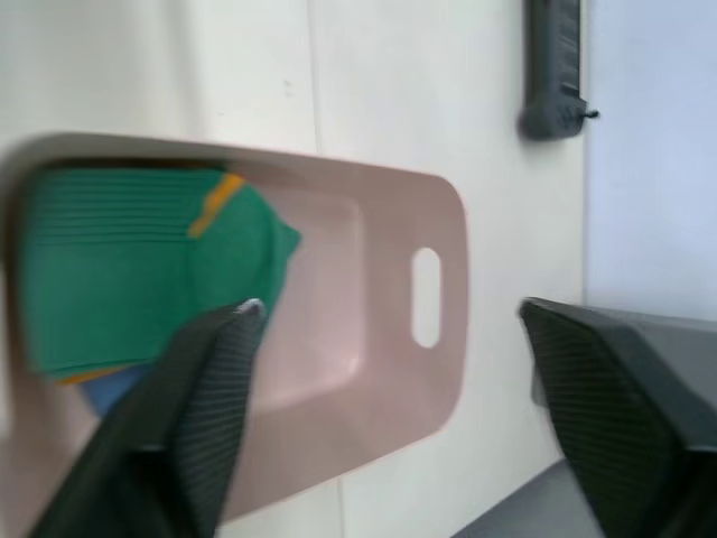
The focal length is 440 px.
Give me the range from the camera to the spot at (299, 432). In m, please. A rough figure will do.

Depth: 0.25 meters.

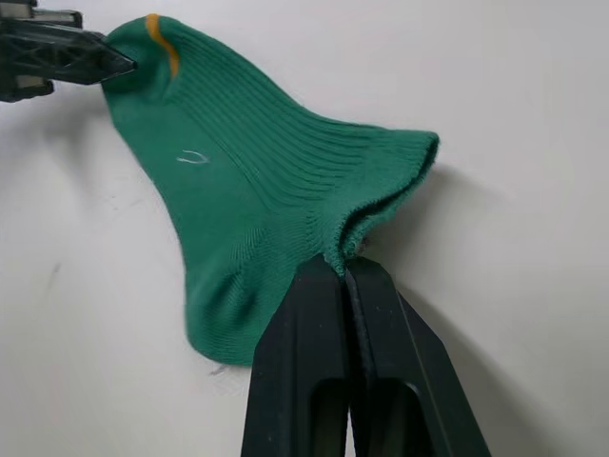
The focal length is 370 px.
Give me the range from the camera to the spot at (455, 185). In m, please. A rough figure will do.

Depth: 0.11 meters.

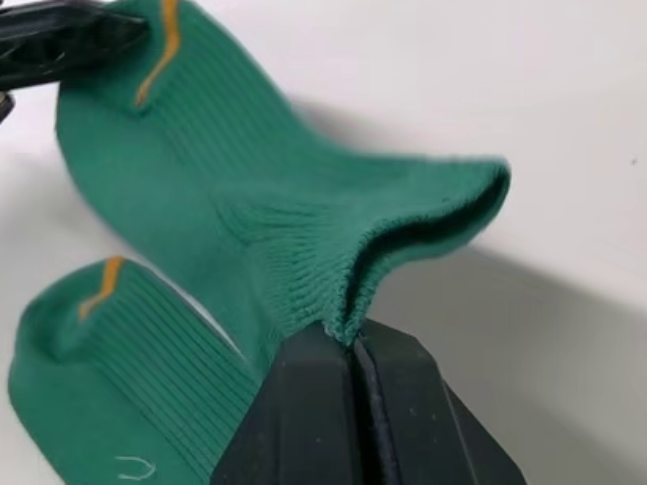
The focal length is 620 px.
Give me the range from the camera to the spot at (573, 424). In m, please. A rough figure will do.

Depth: 0.16 meters.

